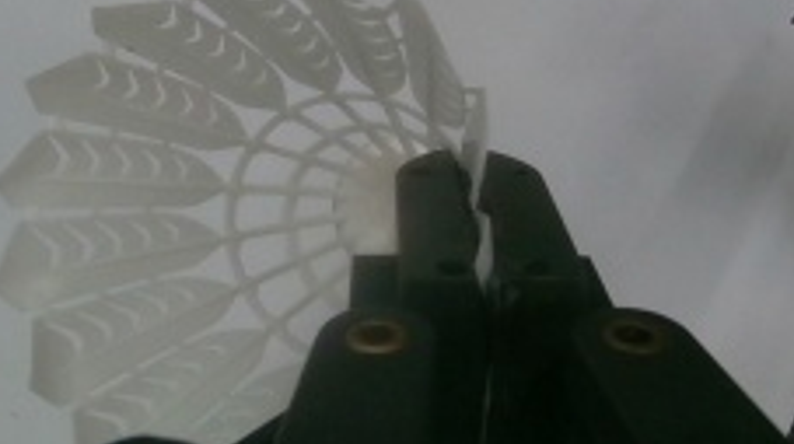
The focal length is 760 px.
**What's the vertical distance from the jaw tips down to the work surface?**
approximately 192 mm

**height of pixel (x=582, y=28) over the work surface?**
approximately 0 mm

